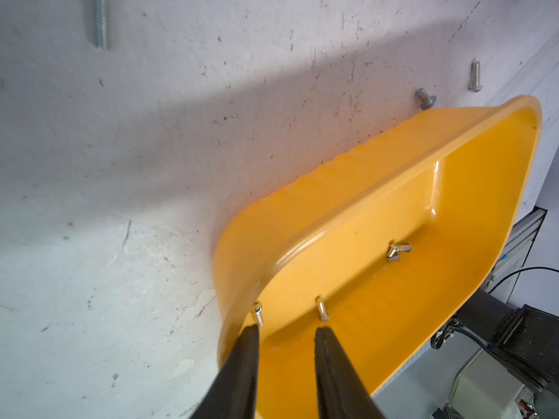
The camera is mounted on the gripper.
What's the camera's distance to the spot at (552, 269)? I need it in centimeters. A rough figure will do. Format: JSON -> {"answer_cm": 52}
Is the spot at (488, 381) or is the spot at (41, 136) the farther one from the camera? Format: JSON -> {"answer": "spot at (488, 381)"}
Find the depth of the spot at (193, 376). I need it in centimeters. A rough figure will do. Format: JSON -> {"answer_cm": 17}
